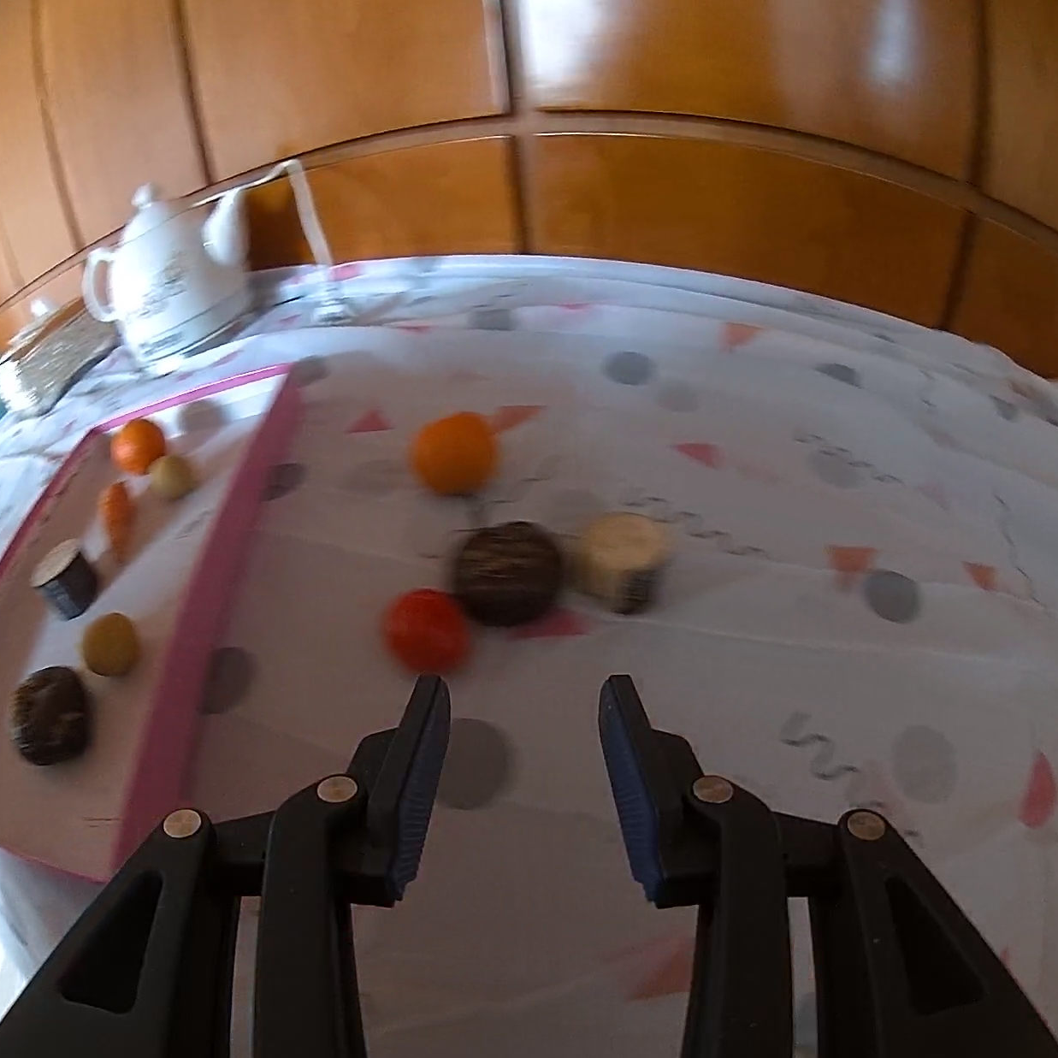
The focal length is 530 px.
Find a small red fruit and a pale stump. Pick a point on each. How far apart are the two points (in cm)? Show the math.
Small red fruit: at (426, 629), depth ≈ 17.1 cm
Pale stump: at (621, 562), depth ≈ 18.4 cm
Offset in the image plane ≈ 7.0 cm
Depth offset = 18.4 - 17.1 = 1.3 cm
Straight-line distance = √(offset in the image plane² + depth offset²) = √(7.0² + 1.3²) = 7.1 cm
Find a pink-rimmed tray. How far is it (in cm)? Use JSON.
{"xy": [210, 611], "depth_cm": 18.5}
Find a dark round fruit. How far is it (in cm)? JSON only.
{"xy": [507, 573], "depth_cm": 18.6}
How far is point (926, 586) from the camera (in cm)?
18.9
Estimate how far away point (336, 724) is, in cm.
16.7
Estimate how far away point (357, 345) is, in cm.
33.7
